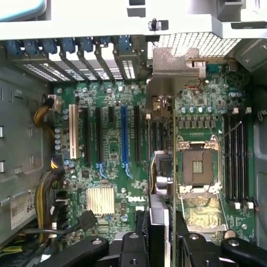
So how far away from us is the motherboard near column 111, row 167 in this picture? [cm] 35.8 cm
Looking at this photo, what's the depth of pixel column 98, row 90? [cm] 36.2 cm
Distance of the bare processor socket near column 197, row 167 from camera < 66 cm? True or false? true
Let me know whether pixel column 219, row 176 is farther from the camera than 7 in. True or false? true
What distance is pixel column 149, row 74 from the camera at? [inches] 14.1 in
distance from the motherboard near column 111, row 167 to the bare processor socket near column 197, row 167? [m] 0.140 m
